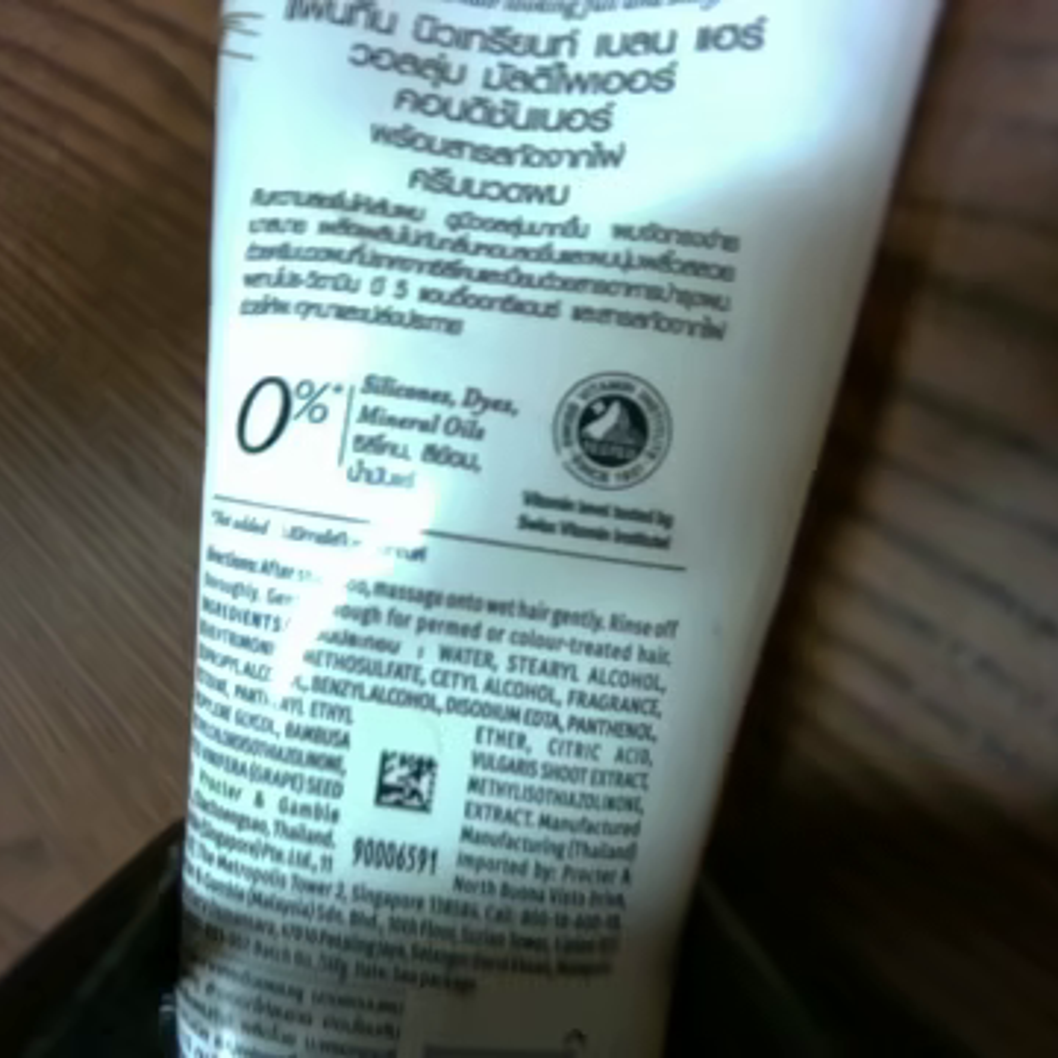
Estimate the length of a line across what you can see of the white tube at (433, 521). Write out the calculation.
True span ≈ 4.4 cm
Opposite edges: (204, 511), (791, 537)
Span in pixels = √((791 - 204)² + (537 - 511)²) = 588 px
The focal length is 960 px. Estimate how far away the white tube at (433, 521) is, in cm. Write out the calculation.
Depth = focal length × true span / span in pixels = 960 × 4.4 / 588 = 7.2 cm
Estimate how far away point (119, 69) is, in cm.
16.8
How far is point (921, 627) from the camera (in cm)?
8.9
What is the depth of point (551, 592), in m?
0.07
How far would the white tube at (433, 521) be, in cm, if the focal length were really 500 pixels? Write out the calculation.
Depth = focal length × true span / span in pixels = 500 × 4.4 / 588 = 3.7 cm
